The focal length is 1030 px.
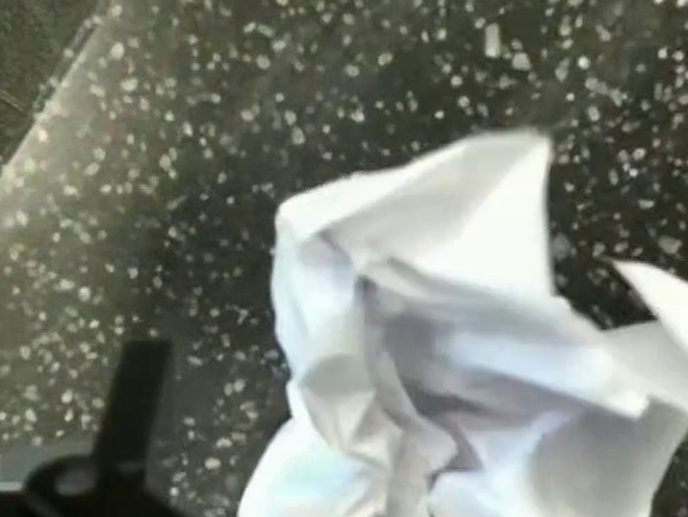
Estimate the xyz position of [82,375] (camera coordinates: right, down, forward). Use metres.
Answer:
(-0.049, 0.022, 0.191)

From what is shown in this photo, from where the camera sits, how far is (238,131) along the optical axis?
17.9 centimetres

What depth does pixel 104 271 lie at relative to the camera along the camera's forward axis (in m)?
0.185

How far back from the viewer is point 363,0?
17.4cm

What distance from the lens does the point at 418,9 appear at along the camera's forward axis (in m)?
0.175

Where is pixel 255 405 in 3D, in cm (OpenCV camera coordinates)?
(-1.7, 2.8, 19.6)

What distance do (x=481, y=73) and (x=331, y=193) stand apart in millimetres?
35

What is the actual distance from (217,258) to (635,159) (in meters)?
0.076

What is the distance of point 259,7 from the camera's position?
6.81 inches

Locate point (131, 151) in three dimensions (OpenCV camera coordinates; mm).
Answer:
(-37, -19, 179)

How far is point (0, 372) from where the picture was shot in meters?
0.190

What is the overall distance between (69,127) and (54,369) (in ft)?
0.153

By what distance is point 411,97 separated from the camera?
0.180 metres

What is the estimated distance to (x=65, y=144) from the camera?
17.7cm

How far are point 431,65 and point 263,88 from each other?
2.9 centimetres

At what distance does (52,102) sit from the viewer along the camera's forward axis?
0.175m
